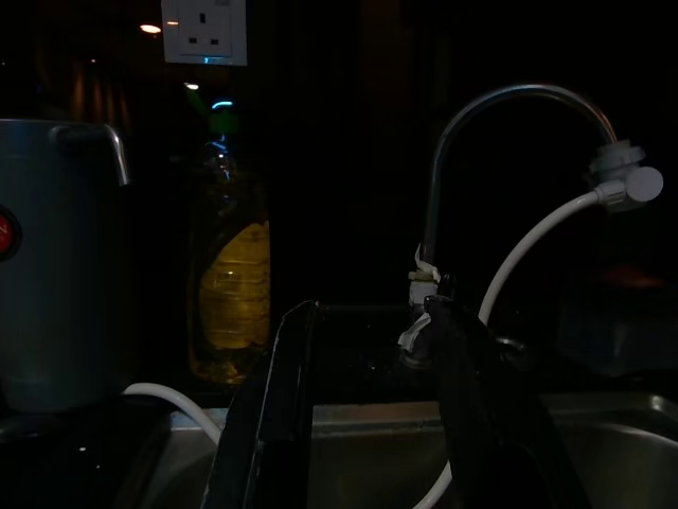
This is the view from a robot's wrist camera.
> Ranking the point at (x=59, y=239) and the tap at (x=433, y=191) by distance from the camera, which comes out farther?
The tap at (x=433, y=191)
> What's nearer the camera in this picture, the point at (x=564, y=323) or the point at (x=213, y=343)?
The point at (x=213, y=343)
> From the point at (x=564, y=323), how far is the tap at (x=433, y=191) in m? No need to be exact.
0.25 m
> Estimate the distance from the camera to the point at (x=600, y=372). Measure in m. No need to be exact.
0.48 m
